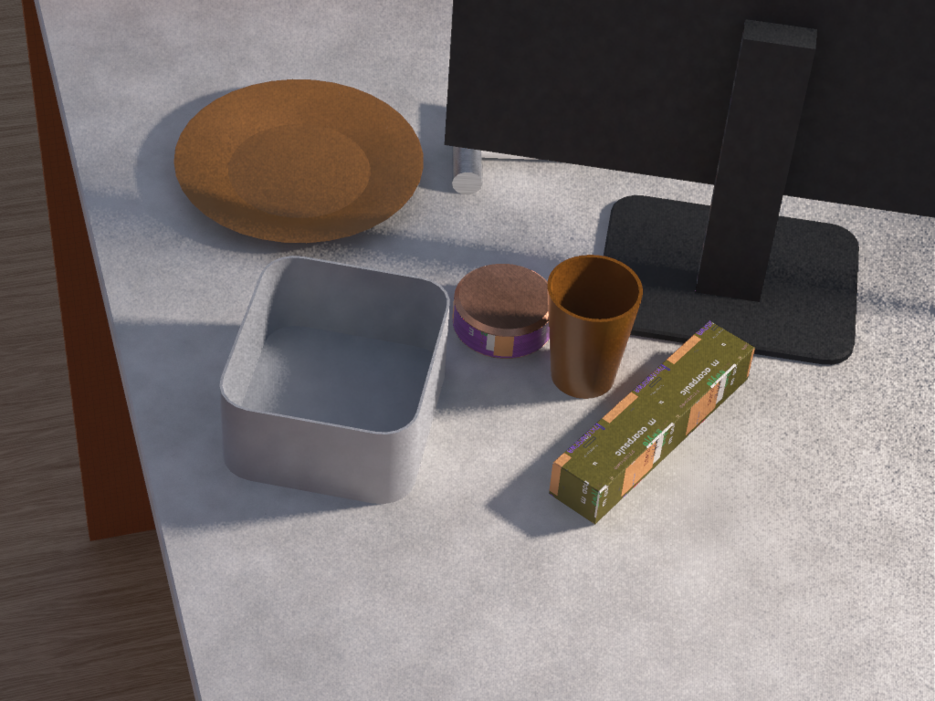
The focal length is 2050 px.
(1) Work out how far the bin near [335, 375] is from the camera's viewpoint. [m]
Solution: 1.67 m
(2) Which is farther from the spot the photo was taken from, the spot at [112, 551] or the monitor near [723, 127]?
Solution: the spot at [112, 551]
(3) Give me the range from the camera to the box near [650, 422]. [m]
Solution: 1.60 m
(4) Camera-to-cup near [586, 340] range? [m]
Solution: 1.61 m
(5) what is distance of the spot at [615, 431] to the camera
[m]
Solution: 1.60 m
